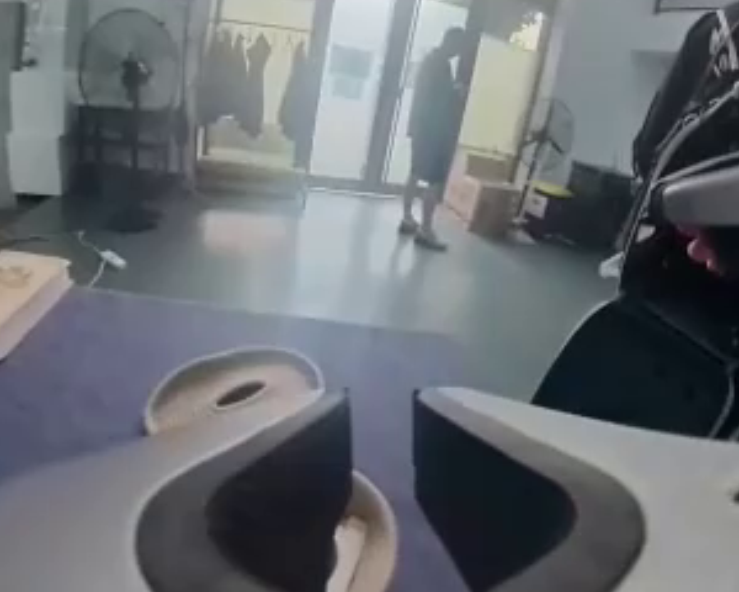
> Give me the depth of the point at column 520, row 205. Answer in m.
3.87 meters
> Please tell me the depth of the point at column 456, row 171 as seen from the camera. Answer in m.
4.06 meters
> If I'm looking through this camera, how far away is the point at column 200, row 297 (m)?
1.98 meters
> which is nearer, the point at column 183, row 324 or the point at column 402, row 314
the point at column 183, row 324
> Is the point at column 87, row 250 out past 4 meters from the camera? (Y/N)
N
